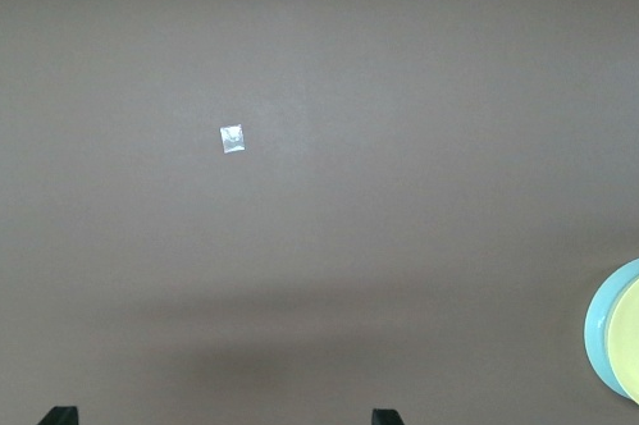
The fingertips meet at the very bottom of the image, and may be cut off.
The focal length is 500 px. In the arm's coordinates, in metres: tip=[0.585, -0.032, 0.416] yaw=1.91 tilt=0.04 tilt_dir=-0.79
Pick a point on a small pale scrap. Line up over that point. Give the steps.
Small pale scrap: pixel (232, 133)
Going straight down, the gripper lands at: (262, 247)
Error right in the image ≈ -0.032 m
Error up in the image ≈ 0.132 m
Image right, in the arm's axes = (cos(yaw), sin(yaw)) = (cos(1.91), sin(1.91)) = (-0.333, 0.943)
Image up, in the arm's axes = (-sin(yaw), cos(yaw)) = (-0.943, -0.333)
Move = error right × image right + error up × image up = -0.032 × (-0.333, 0.943) + 0.132 × (-0.943, -0.333) = (-0.114, -0.074) m
New position = tip + move = (0.585, -0.032) + (-0.114, -0.074) = (0.471, -0.106) m
Distance to move = √((-0.114)² + (-0.074)²) = 0.136 m
Already lined up (within 0.02 m)? 0.136 ≥ 0.02, so no
